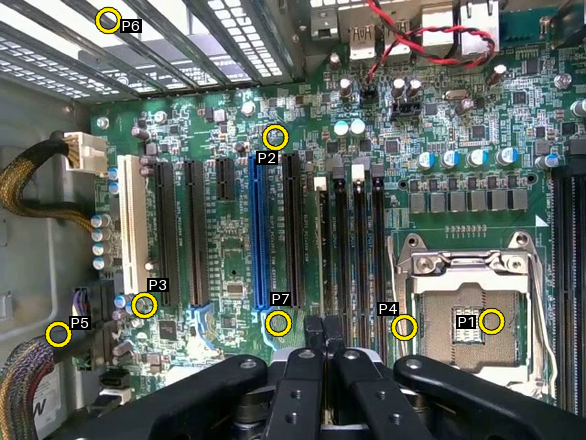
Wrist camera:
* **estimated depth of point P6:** 13.8 centimetres.
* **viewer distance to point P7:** 21.9 centimetres.
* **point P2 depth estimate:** 21.5 centimetres.
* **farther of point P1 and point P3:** Point P3.
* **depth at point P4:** 20.3 centimetres.
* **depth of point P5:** 17.6 centimetres.
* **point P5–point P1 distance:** 22.4 centimetres.
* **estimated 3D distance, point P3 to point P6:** 16.6 centimetres.
